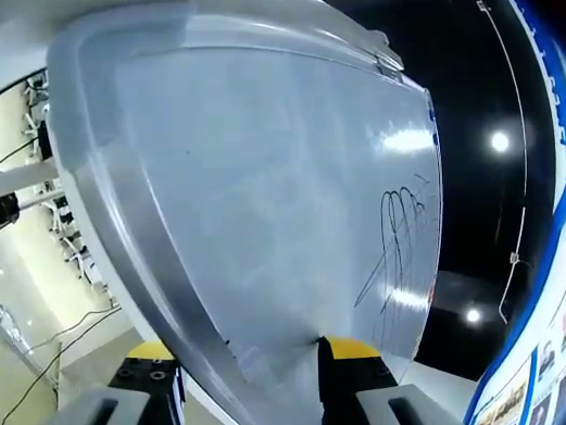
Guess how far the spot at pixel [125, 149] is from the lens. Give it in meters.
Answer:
0.046 meters
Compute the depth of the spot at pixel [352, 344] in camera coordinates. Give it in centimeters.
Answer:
9.2 centimeters
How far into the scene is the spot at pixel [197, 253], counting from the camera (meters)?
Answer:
0.062 meters
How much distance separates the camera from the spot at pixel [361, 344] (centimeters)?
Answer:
9.2 centimeters
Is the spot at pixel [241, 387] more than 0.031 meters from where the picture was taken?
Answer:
Yes
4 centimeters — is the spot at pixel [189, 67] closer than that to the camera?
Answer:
No
